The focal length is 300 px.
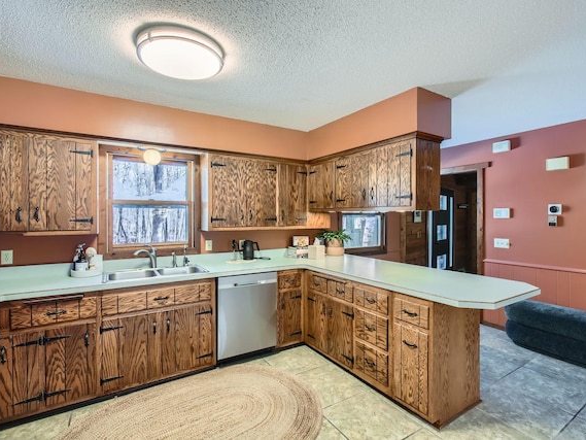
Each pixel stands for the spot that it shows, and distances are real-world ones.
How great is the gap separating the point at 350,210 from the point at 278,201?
2.89ft

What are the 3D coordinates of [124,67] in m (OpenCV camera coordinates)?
(-1.26, -1.14, 2.22)

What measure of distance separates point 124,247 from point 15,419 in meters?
1.46

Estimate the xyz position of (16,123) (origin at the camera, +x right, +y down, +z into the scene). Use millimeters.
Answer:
(-2201, -772, 2380)

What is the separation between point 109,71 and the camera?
2.28m

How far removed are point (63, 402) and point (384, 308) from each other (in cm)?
249

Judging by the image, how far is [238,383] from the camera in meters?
2.53

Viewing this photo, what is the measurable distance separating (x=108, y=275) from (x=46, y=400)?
0.96 metres

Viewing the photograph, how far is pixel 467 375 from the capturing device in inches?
86.2

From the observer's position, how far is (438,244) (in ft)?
17.8

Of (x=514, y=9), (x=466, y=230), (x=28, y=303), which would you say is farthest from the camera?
(x=466, y=230)

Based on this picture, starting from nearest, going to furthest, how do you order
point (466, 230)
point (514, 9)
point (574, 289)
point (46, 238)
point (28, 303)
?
point (514, 9), point (28, 303), point (46, 238), point (574, 289), point (466, 230)

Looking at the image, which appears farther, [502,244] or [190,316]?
[502,244]

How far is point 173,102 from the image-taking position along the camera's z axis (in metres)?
2.92

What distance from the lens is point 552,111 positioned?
10.2ft

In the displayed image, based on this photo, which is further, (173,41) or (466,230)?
(466,230)

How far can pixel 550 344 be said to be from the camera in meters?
3.03

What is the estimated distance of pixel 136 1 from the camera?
155cm

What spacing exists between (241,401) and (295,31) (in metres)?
2.61

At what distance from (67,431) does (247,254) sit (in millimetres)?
2015

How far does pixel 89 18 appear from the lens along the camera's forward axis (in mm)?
1676

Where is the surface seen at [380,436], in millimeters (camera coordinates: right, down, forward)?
(571, 1409, 1938)
